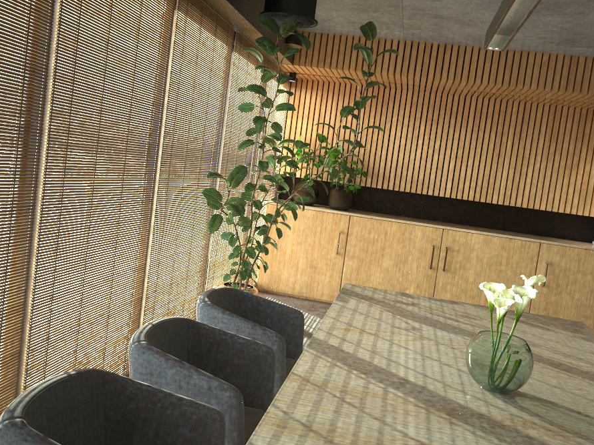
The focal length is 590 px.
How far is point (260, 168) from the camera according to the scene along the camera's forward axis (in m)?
5.62

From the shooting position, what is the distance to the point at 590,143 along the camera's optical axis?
26.0 ft

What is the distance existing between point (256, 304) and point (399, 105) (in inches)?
208

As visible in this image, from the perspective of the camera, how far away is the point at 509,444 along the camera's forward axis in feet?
7.04

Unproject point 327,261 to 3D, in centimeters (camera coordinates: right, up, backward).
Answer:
(42, -53, -810)

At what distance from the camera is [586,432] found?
7.71 ft

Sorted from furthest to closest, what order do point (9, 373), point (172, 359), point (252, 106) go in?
point (252, 106) > point (9, 373) > point (172, 359)

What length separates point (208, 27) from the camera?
5123mm

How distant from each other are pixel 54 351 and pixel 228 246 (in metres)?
3.34

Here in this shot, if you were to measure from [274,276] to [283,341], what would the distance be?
478cm

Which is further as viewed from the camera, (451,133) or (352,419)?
(451,133)

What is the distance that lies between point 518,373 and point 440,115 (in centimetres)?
617

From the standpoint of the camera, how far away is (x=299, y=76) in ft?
27.3

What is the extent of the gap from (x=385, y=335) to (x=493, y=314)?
1327mm

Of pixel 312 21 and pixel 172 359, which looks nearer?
pixel 172 359

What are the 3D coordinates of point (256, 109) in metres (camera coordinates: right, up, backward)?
(-0.48, 1.34, -7.01)

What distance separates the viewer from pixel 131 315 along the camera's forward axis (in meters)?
4.45

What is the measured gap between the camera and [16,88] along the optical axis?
111 inches

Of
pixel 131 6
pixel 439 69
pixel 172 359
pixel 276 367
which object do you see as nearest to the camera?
pixel 172 359

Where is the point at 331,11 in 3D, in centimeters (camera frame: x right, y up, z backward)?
(36, 226, -628)

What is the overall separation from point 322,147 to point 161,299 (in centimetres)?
409

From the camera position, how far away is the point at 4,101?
2.74 meters

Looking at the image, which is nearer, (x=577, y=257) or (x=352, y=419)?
(x=352, y=419)
